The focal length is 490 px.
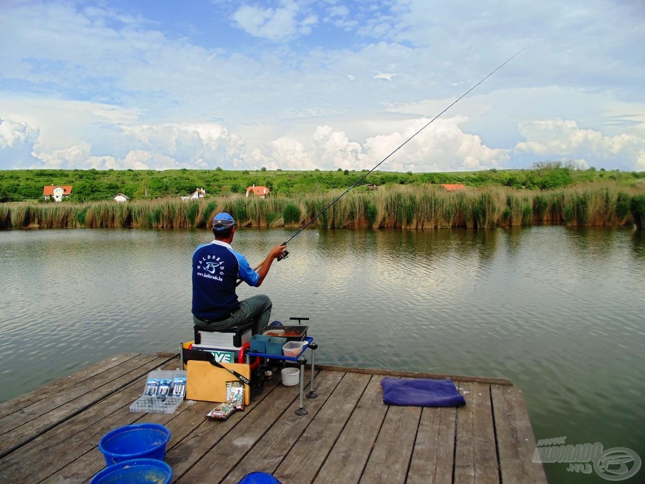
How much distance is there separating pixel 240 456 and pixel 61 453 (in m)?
1.40

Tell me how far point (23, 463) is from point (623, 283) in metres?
11.5

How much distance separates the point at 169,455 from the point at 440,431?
7.18ft

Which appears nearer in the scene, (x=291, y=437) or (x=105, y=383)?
(x=291, y=437)

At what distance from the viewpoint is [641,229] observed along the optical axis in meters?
22.5

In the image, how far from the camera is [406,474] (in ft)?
11.4

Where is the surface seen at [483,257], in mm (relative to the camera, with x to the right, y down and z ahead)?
(4858, 464, 14750)

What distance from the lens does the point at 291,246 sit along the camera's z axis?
702 inches

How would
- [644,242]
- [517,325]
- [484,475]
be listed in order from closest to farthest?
[484,475] < [517,325] < [644,242]

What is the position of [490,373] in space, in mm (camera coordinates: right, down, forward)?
(2157, 1685, 6273)

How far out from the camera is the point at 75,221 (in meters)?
30.7

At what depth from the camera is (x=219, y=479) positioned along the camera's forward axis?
3430 mm

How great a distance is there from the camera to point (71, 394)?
497 cm

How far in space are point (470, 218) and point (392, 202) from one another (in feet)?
12.8

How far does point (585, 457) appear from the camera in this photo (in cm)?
439

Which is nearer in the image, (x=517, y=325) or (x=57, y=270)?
(x=517, y=325)

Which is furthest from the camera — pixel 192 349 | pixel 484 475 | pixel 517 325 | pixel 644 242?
pixel 644 242

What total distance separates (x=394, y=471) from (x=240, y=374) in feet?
5.68

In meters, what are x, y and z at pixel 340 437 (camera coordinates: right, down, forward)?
(0.15, 1.60, 4.02)

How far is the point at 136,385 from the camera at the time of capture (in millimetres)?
5188

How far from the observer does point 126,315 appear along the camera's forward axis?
9.18m

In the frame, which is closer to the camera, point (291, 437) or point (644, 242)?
point (291, 437)

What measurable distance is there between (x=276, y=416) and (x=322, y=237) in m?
16.6
